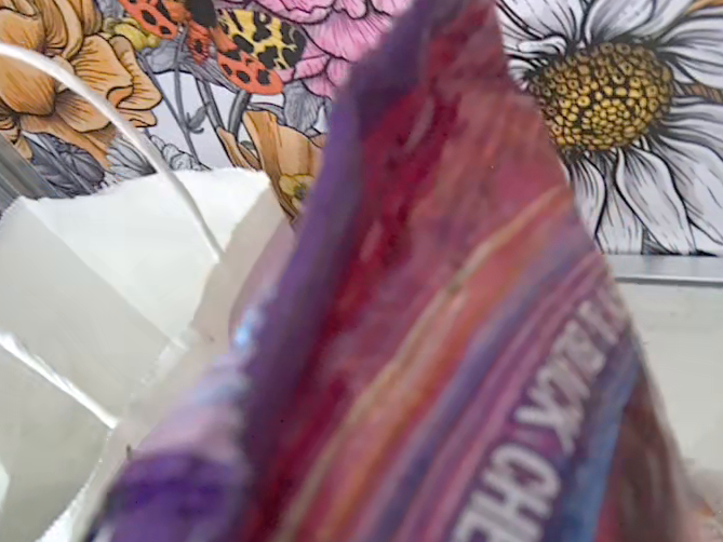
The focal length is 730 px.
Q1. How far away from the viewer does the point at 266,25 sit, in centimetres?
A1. 56.0 centimetres.

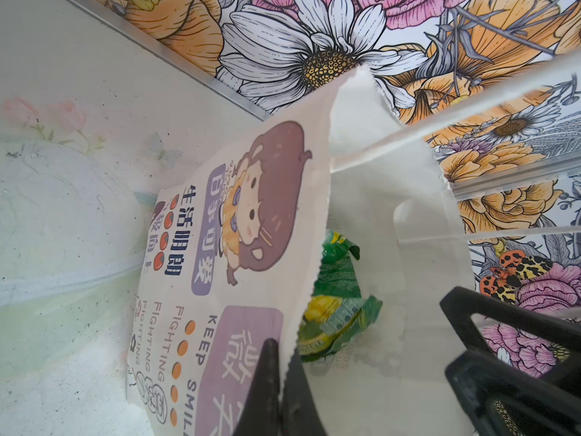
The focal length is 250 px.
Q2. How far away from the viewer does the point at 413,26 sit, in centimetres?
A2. 33.7 centimetres.

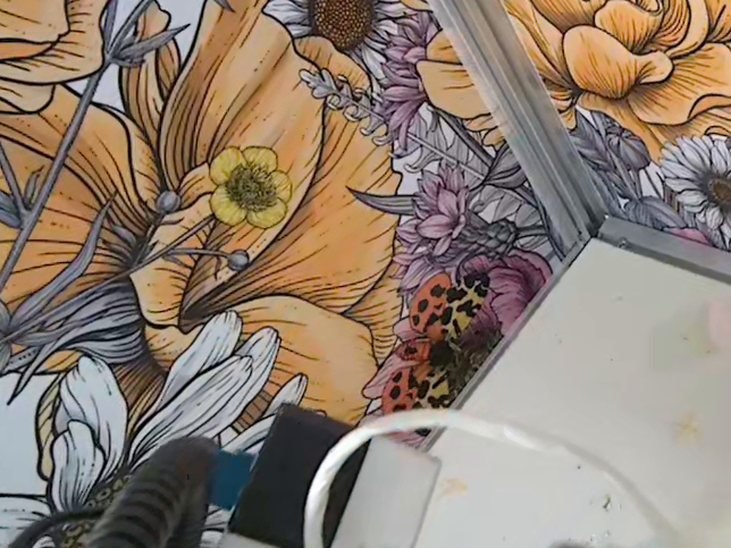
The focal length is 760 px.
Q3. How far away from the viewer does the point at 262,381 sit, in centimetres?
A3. 66.4 centimetres.

